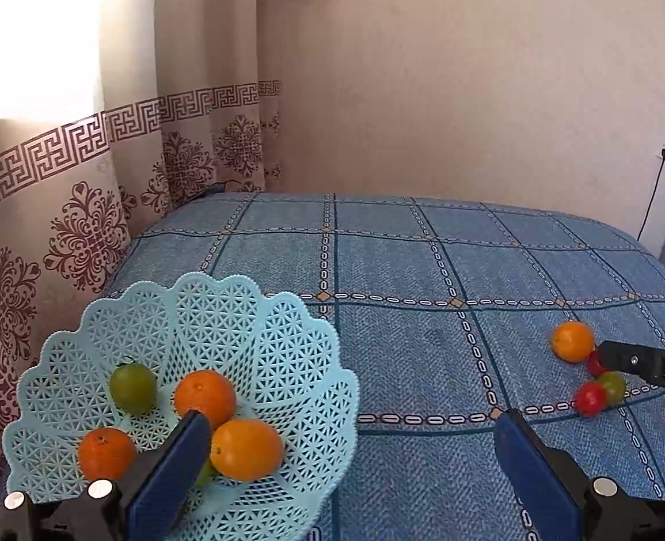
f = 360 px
The pale blue lattice basket at [296, 341] — depth, in mm? A rough figure will do. Answer in JSON. Answer: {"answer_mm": 228}
Tell me which of the surface at [625, 400] and the surface at [387, 208] sits nearer to the lens. Answer in JSON. Answer: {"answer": "surface at [625, 400]"}
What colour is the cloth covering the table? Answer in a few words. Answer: Greyish blue.
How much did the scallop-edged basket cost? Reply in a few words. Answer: Can't tell from the photo.
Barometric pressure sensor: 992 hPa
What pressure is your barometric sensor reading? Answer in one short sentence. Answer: My barometric sensor reads 992 hPa.
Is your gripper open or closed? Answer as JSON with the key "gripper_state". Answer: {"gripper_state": "open"}
How far is the surface at [97, 82] from where the picture was taken, in mm? A rough figure will do. Answer in JSON. Answer: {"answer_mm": 296}
Order the green tomato at [612, 385] and the surface at [249, 80] by distance to the camera: which is closest? Answer in JSON. Answer: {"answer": "green tomato at [612, 385]"}
